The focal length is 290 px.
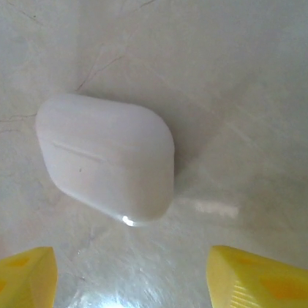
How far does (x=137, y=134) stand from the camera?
3.45 inches

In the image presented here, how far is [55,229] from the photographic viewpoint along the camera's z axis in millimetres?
188

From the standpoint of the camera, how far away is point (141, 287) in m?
0.154

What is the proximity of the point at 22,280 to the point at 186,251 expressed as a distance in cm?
7.2

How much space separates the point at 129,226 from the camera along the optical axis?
5.41 inches

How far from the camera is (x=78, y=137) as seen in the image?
96 mm

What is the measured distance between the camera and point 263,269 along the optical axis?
0.075 m

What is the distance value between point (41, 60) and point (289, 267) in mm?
120

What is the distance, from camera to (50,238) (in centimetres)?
20.0

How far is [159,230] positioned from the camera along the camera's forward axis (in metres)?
0.125

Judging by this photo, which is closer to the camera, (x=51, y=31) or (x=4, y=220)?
(x=51, y=31)

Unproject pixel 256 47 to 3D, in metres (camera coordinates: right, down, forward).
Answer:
(0.025, -0.027, 0.074)

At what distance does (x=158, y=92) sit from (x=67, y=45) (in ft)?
0.146

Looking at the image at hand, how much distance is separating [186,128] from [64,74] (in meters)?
0.059

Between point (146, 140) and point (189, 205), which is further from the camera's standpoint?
point (189, 205)

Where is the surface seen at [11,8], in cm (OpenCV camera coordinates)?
(-6.2, -6.4, 12.0)

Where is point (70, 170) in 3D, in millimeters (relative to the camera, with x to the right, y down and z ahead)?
(-32, 6, 107)

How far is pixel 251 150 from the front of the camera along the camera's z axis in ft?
0.283

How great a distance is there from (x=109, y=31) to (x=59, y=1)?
0.085 feet

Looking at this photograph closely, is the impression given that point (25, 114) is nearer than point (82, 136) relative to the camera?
No

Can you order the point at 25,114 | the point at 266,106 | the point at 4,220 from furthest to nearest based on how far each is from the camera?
the point at 4,220, the point at 25,114, the point at 266,106

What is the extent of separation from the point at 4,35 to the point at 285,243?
0.479 feet

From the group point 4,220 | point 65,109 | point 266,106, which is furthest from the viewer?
point 4,220
